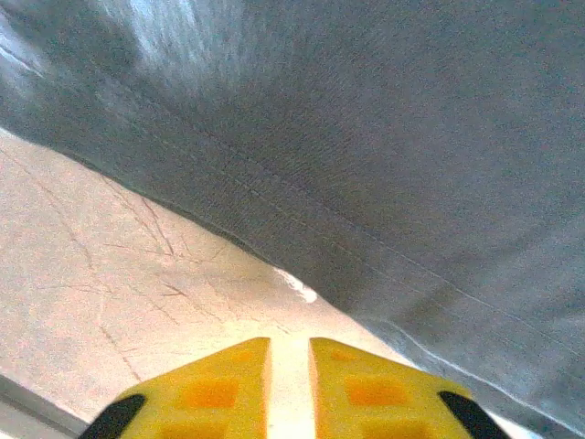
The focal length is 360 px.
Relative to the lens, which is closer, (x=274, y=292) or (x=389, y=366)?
(x=389, y=366)

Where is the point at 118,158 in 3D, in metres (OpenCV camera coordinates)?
(-0.038, -0.014, 0.079)

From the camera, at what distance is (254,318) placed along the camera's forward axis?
0.342 ft

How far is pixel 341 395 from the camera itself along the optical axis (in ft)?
0.206

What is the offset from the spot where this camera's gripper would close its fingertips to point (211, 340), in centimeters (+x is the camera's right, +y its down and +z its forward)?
(-2.4, 0.1, 1.6)

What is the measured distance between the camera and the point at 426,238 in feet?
0.299

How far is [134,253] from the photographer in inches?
3.63

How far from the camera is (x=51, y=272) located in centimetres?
9.5

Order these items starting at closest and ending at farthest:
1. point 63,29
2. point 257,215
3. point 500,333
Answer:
point 63,29 < point 257,215 < point 500,333

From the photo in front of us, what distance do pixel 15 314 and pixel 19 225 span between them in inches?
1.26

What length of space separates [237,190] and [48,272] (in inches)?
2.25

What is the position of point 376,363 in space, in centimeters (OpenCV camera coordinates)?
(1.8, 3.0, 7.4)

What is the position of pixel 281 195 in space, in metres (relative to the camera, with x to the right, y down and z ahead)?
(-0.001, -0.006, 0.085)

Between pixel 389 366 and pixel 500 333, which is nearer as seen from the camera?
pixel 389 366

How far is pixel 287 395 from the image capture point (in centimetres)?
12.2

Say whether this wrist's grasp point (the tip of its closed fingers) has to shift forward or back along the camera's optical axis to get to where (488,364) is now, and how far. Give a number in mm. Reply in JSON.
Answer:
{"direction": "forward", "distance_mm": 22}

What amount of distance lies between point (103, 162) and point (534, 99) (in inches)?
3.68

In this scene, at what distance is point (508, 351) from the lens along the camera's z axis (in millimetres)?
112

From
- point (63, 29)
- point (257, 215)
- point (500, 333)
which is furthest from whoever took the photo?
point (500, 333)

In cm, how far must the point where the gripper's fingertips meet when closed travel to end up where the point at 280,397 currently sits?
4.0

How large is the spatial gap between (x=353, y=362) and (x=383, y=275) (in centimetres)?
2.9

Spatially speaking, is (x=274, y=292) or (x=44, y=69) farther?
(x=274, y=292)

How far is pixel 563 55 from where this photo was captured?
70 mm

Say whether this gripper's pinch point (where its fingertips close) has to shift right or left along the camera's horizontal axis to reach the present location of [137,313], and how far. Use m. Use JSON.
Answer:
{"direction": "left", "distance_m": 0.044}

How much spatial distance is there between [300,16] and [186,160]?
0.123 feet

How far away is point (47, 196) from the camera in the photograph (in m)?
0.084
